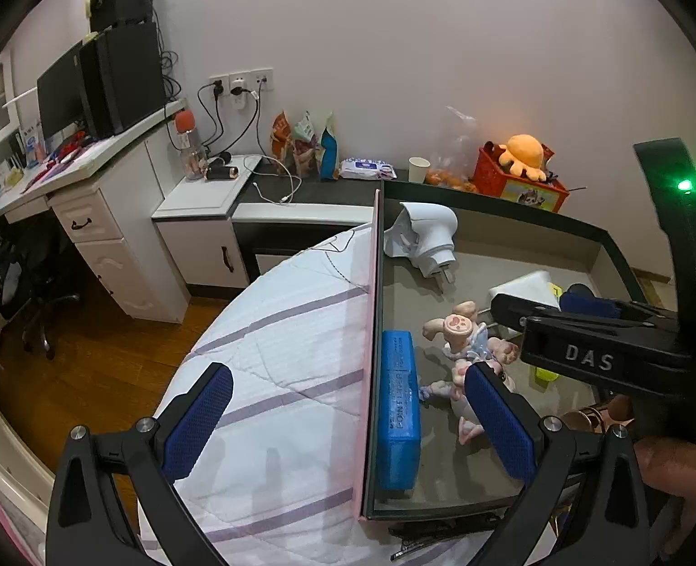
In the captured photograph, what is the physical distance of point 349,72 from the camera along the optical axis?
2.430ft

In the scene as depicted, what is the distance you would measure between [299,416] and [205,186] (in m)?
0.910

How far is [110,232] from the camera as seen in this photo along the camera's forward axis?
597 mm

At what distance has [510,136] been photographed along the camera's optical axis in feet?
2.749

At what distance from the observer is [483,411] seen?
0.087 meters

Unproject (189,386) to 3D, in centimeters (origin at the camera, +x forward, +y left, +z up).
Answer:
(16.3, 11.1, -7.2)

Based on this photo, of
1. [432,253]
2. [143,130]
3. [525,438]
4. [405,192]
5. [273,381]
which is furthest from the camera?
[143,130]

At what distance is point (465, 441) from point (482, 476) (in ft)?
0.120

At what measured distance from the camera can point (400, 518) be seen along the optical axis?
0.082 m

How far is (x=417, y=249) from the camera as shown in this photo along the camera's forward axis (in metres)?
0.211

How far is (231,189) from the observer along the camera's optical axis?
814 mm

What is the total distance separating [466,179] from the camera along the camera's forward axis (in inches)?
38.11

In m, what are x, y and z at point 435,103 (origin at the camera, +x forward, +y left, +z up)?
(0.795, -0.306, 0.627)

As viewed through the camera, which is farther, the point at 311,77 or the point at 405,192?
the point at 311,77

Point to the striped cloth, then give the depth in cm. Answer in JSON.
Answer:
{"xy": [285, 348], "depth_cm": 18.5}

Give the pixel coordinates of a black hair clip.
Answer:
(443, 534)

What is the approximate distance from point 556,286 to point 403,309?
179 millimetres

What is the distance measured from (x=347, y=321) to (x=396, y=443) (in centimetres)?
9.5

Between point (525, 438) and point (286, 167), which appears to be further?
point (286, 167)

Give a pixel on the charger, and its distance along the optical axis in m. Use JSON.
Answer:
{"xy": [529, 284], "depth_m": 0.197}
